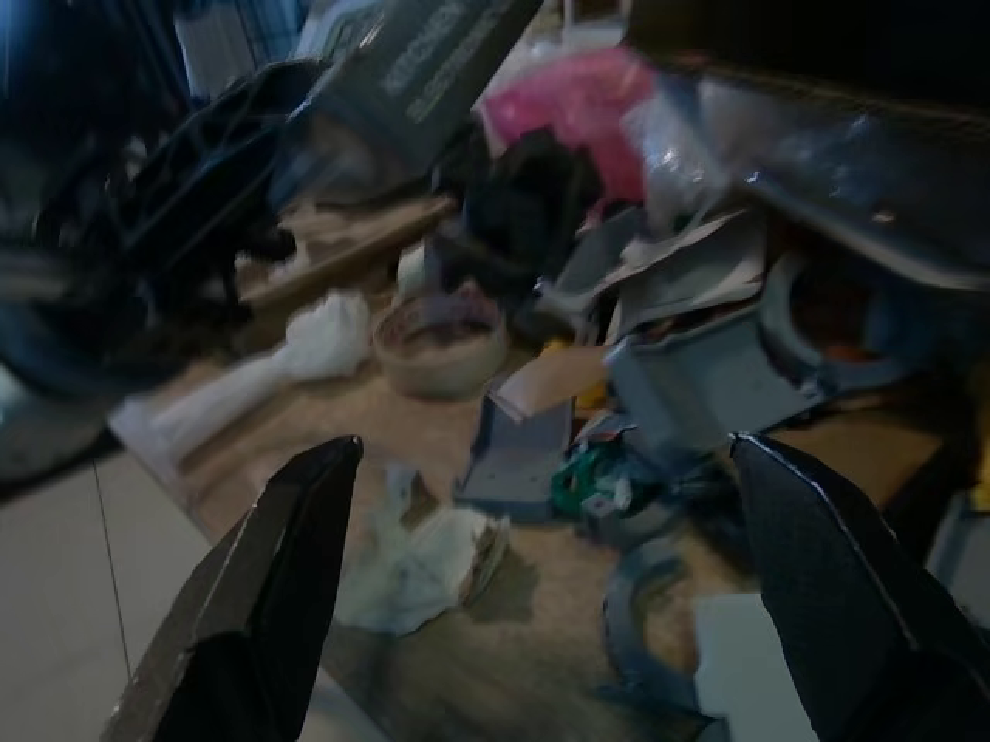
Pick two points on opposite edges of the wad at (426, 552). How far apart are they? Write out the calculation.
Real size ≈ 5.4 cm
Opposite edges: (391, 633), (448, 504)
Size in pixels = √((448 - 391)² + (633 - 504)²) = 141 px
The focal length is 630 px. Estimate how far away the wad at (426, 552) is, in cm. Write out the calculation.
Depth = focal length · real size / size in pixels = 630 · 5.4 / 141 = 24.1 cm
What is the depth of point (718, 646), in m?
0.184
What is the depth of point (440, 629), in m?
0.219
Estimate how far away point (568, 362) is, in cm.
27.8
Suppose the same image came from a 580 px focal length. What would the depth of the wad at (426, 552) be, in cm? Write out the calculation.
Depth = focal length · real size / size in pixels = 580 · 5.4 / 141 = 22.2 cm
